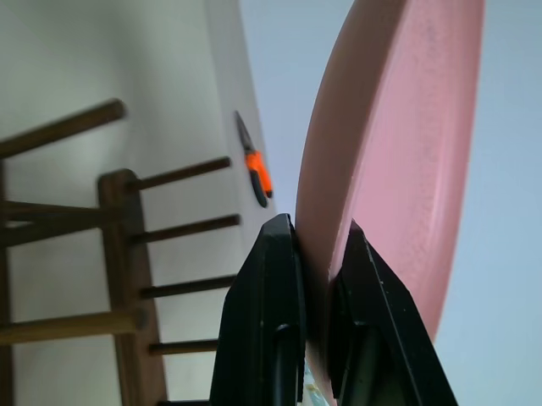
(1) Estimate the distance between the camera and the point at column 450, row 103. Report lengths in cm.
Solution: 19.6 cm.
(2) What distance separates the point at column 268, row 149 from the point at column 252, row 168? Report lengths in cm.
Solution: Straight line: 9.6 cm.
(3) What's the distance from my viewpoint to the point at column 142, row 282? Report lengths in cm.
Solution: Roughly 21.8 cm.
(4) which is deeper the point at column 268, row 149 or the point at column 318, row 111
Solution: The point at column 268, row 149, by depth.
(5) How far back from the lens is the point at column 305, row 211? Report lengths in cm.
Solution: It's about 7.2 cm away.
(6) Compute the norm of the vector from the point at column 318, row 111 to the point at column 430, row 128. Report lengths in cm.
Solution: They're about 14.6 cm apart.
(7) distance the point at column 450, row 103 and the point at column 142, row 282
Report lengths in cm.
Solution: Looks like 22.1 cm.
